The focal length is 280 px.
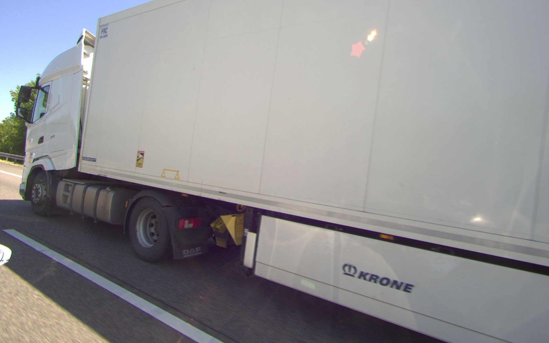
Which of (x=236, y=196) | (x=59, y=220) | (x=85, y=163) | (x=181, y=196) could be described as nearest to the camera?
(x=236, y=196)

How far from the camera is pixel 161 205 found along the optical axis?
469 centimetres

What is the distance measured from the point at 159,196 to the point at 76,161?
1968 mm

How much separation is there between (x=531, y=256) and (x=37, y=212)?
891cm

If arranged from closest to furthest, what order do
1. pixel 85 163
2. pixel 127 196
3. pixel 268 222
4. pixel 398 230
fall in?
pixel 398 230, pixel 268 222, pixel 127 196, pixel 85 163

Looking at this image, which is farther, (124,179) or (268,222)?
(124,179)

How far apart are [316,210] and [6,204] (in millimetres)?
8439

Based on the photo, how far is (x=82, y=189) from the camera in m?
5.50

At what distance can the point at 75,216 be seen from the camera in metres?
5.50

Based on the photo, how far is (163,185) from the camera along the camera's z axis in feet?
13.5

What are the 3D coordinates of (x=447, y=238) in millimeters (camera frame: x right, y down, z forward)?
(1351, 446, 2213)

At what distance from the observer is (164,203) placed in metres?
4.68

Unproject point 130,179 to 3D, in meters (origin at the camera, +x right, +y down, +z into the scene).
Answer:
(-2.34, 0.00, 4.54)

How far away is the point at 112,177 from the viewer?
4788 mm

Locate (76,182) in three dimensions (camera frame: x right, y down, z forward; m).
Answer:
(-3.97, 0.06, 5.63)

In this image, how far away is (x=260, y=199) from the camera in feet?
10.6

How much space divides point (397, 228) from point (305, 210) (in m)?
0.89

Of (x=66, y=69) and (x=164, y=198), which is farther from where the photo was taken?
(x=66, y=69)

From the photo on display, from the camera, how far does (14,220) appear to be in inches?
226

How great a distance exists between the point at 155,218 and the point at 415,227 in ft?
12.6

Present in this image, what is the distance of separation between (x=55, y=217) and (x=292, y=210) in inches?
218

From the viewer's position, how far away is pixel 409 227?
2.35 meters

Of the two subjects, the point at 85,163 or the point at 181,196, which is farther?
the point at 85,163
